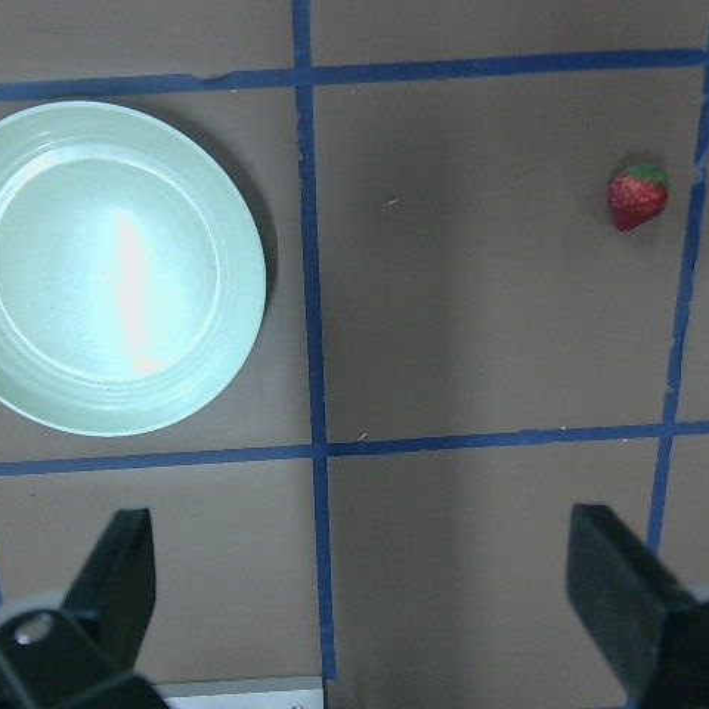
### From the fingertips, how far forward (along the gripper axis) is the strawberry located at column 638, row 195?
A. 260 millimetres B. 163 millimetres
A. 260 millimetres

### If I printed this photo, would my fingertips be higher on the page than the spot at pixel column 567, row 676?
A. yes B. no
A. yes

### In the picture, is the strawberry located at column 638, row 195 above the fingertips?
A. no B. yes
B. yes

